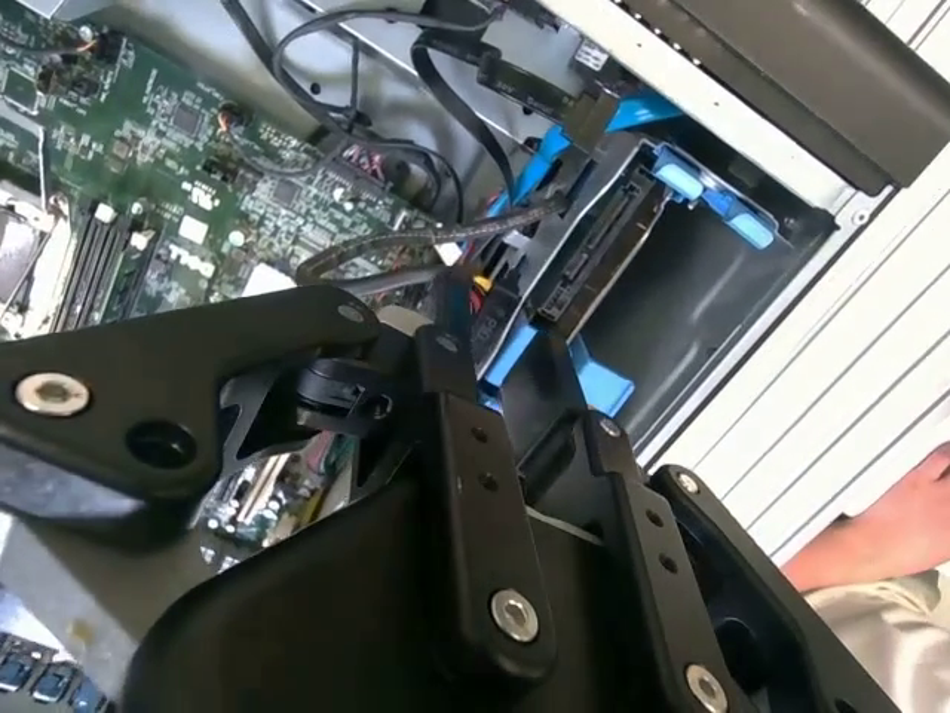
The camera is 343 mm above the work surface.
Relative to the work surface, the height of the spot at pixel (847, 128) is 163 mm.
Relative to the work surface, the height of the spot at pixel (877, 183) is 163 mm.
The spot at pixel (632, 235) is 143 mm above the work surface.
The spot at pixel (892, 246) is 0 mm above the work surface.
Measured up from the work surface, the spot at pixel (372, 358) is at 243 mm.
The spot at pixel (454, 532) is 288 mm above the work surface.
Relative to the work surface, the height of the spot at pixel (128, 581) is 298 mm.
